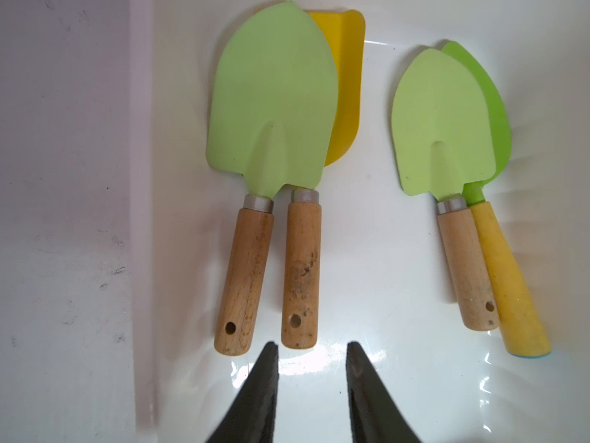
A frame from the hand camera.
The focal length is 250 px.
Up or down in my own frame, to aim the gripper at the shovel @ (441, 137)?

up

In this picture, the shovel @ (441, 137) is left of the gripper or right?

right

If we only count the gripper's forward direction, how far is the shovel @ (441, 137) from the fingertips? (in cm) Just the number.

12.6

